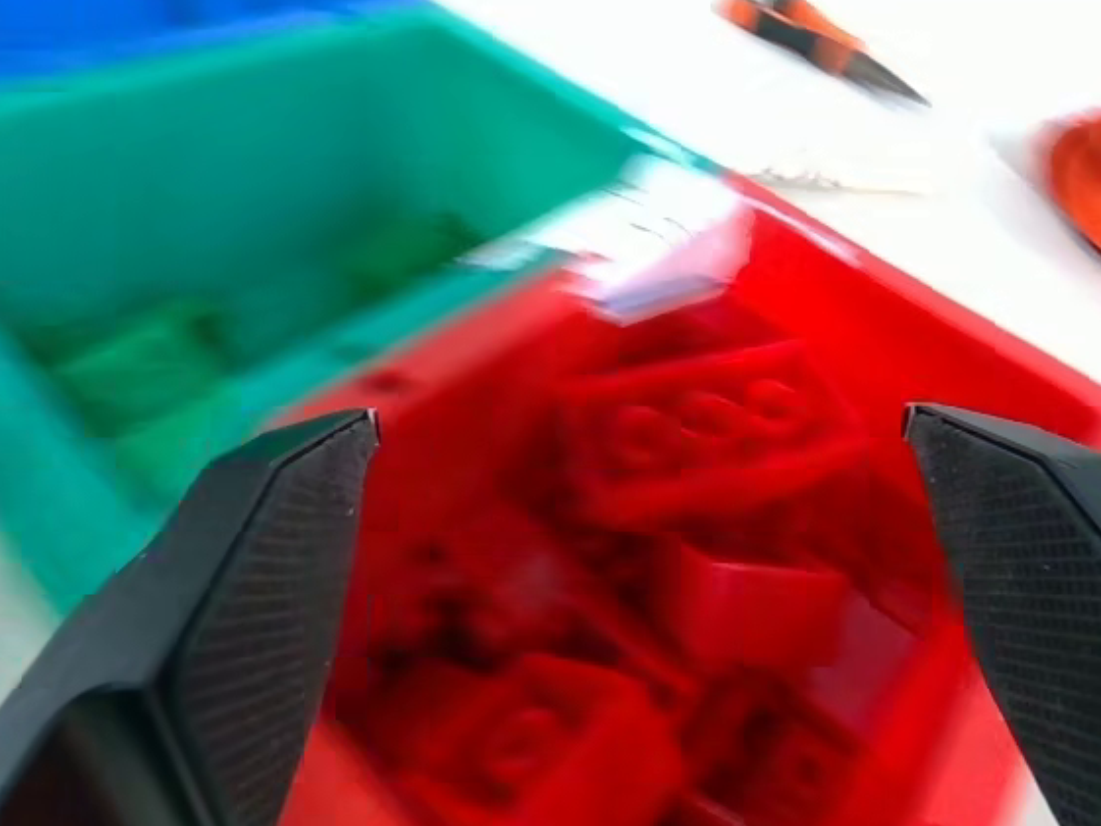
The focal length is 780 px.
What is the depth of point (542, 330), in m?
0.160
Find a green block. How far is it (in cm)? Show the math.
Location: (154, 365)
Edges: (75, 403), (203, 339)
Span in the image = sqrt((203 - 75)^2 + (403 - 339)^2) = 143 px
True span ≈ 3.4 cm
Depth = focal length * true span / span in the image = 780 * 3.4 / 143 = 18.5 cm
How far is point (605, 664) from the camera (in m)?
0.150
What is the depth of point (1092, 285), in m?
0.393
